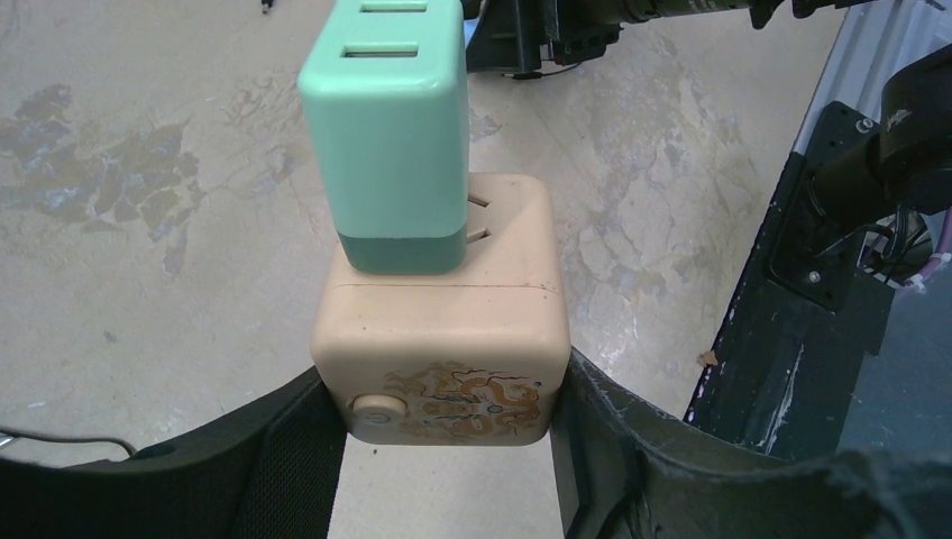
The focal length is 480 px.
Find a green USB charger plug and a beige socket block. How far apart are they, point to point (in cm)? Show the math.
Green USB charger plug: pixel (382, 79), depth: about 7.2 cm
Beige socket block: pixel (441, 348), depth: about 9.7 cm
Difference across the image: about 4.4 cm
Depth difference = 9.7 - 7.2 = 2.5 cm
Total distance = sqrt(difference across the image^2 + depth difference^2) = sqrt(4.4^2 + 2.5^2) = 5.1 cm
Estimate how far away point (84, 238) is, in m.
0.32
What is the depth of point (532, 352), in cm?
9.8
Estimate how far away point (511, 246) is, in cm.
11.0
